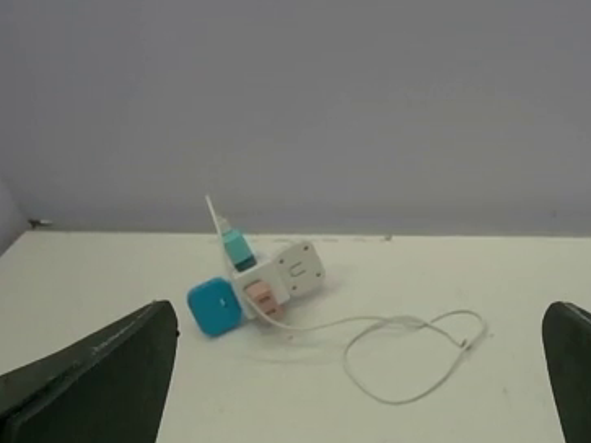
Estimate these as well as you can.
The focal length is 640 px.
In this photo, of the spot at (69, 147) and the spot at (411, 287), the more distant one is the spot at (69, 147).
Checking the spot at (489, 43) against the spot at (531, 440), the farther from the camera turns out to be the spot at (489, 43).
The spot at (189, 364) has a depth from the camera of 80.8 centimetres.
